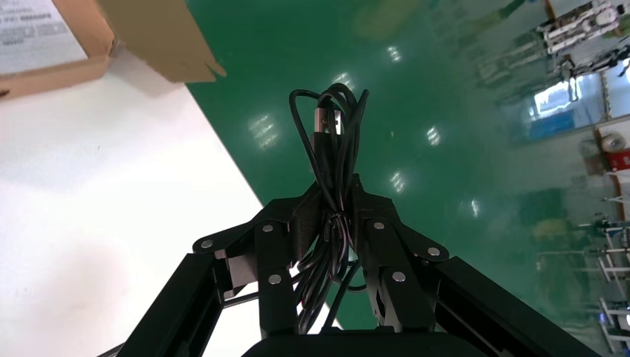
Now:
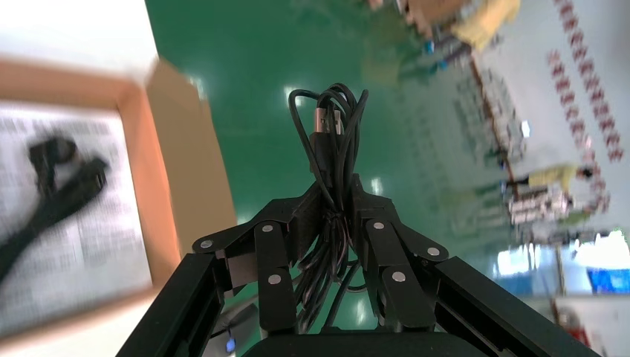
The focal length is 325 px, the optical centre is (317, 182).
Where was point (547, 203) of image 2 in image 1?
[591, 21]
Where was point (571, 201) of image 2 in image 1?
[622, 9]
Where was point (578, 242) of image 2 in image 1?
[627, 60]
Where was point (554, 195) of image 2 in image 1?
[600, 10]
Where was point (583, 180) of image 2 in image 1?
out of view
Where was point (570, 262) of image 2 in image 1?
[617, 86]
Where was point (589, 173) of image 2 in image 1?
out of view
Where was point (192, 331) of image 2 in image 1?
on the gripper
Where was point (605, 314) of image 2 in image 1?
out of view
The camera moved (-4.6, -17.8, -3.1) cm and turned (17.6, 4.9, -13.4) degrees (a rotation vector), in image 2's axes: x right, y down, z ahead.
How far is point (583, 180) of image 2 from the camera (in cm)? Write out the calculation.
Match in image 1: out of view, so can't triangulate
Depth ≈ 448.5 cm
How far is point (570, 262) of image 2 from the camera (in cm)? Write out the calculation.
Match in image 1: (617, 86)
Lens distortion: small
Corrected for the turn = (617, 86) rotated by (-17.6, -4.9, 13.4) degrees = (568, 253)
Parallax in y = 253 − 262 = -9 px, too small to triangulate
Depth ≈ 476.8 cm
